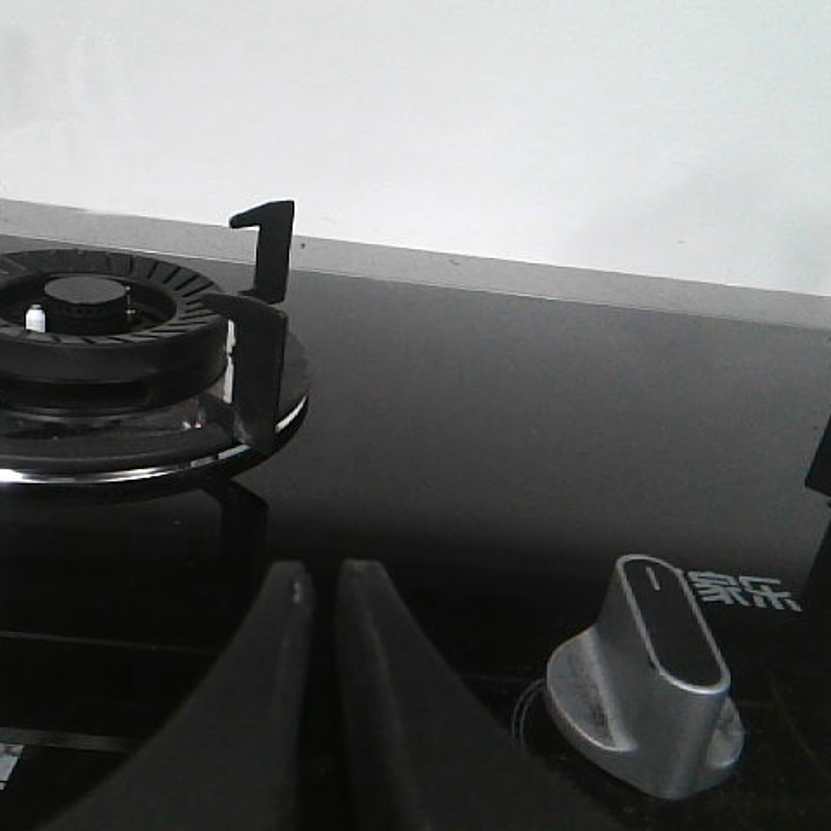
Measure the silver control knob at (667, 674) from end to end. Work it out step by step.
True size ≈ 3.9 cm
Opposite edges: (602, 768), (704, 622)
Apparent size = √((704 − 602)² + (768 − 622)²) = 178 px
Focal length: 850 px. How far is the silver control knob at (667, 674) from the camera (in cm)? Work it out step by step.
Distance = focal length × true size ÷ apparent size = 850 × 3.9 ÷ 178 = 18.6 cm
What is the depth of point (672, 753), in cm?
17.6
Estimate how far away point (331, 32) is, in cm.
52.5
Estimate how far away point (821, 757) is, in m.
0.20
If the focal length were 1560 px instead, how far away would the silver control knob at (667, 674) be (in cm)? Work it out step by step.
Distance = focal length × true size ÷ apparent size = 1560 × 3.9 ÷ 178 = 34.2 cm
